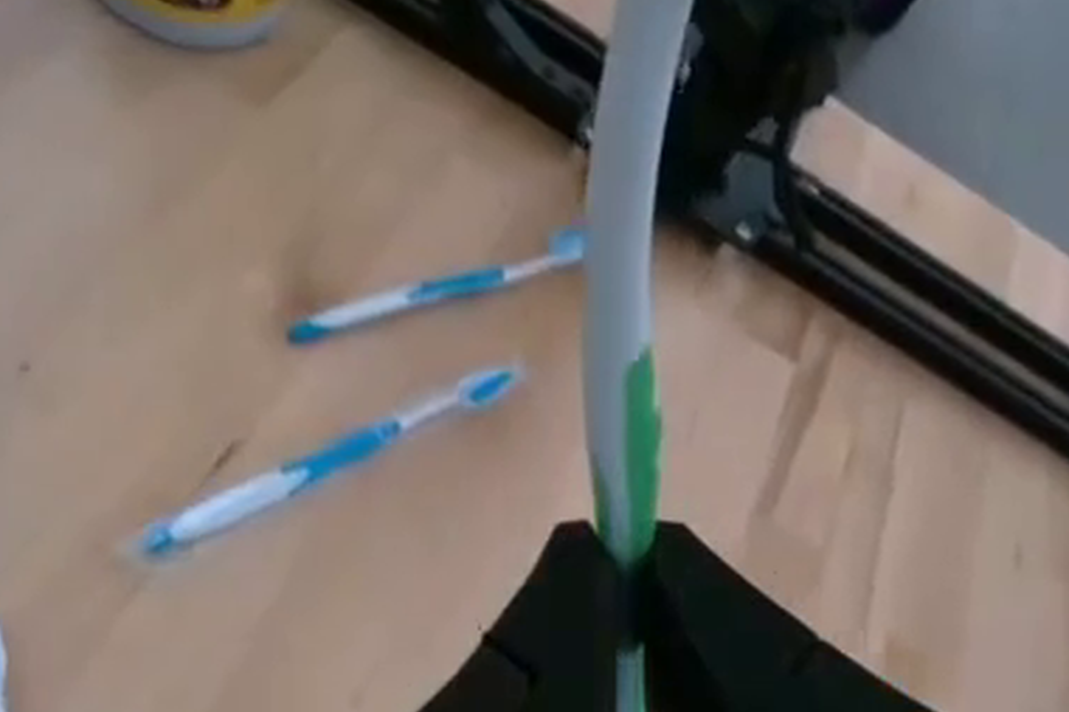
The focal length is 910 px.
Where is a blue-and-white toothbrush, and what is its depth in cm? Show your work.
Position in the image: (488, 384)
Endpoints: (141, 549), (518, 372)
Span in pixels = √((518 − 141)² + (549 − 372)²) = 416 px
Real span ≈ 19.2 cm
Distance = focal length × real span ÷ span in pixels = 910 × 19.2 ÷ 416 = 42.0 cm
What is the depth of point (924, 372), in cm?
58.4
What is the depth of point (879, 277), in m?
0.591
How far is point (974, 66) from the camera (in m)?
2.532
